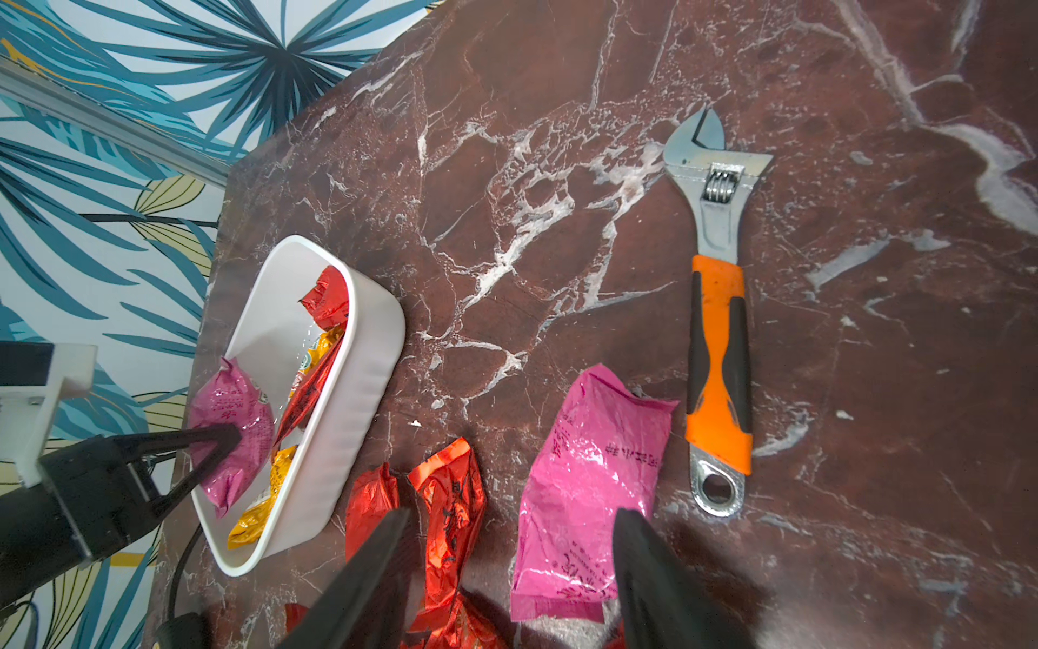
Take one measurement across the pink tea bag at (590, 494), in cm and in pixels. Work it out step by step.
Real span ≈ 11.4 cm
Endpoints: (549, 615), (626, 389)
Apparent span = √((626 − 549)² + (615 − 389)²) = 239 px
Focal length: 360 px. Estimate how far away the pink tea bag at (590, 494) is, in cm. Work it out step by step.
Distance = focal length × real span ÷ apparent span = 360 × 11.4 ÷ 239 = 17.2 cm
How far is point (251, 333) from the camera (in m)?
0.359
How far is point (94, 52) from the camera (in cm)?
46.6
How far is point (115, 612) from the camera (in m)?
0.498
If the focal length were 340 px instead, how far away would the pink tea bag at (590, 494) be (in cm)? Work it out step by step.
Distance = focal length × real span ÷ apparent span = 340 × 11.4 ÷ 239 = 16.2 cm
